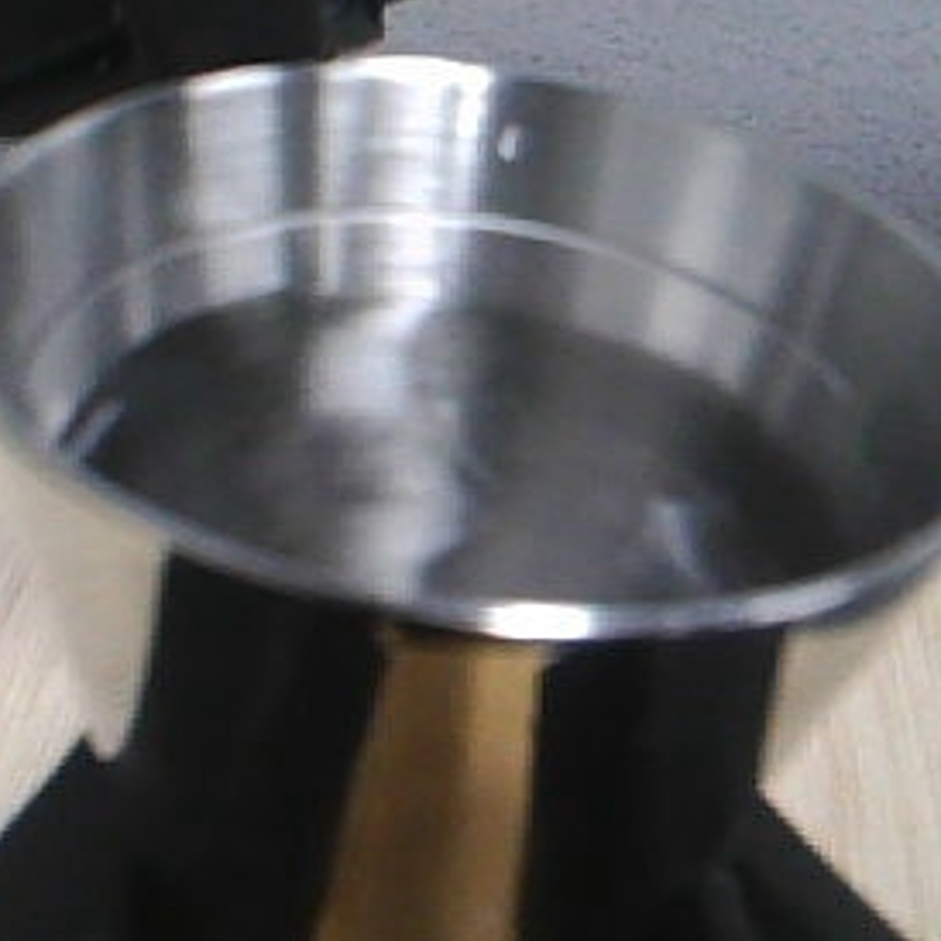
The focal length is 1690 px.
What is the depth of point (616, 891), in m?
0.077
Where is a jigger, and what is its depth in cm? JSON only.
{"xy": [451, 410], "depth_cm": 9.7}
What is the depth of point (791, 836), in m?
0.088
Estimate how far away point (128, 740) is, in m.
0.075
